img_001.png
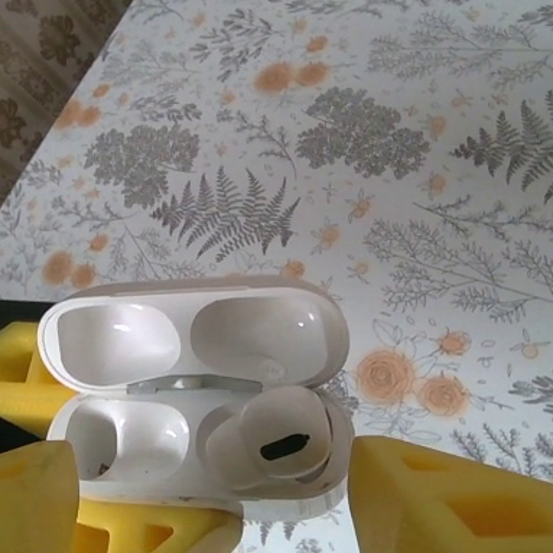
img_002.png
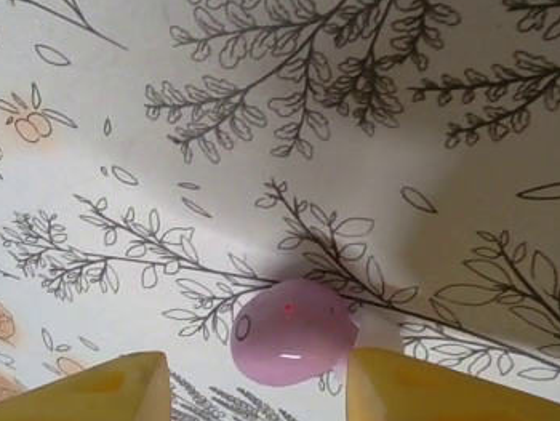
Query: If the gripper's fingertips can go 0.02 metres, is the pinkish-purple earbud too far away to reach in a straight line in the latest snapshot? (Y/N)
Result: N
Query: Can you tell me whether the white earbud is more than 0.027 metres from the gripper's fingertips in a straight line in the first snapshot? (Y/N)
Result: N
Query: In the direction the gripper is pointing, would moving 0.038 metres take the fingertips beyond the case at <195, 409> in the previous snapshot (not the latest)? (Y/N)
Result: Y
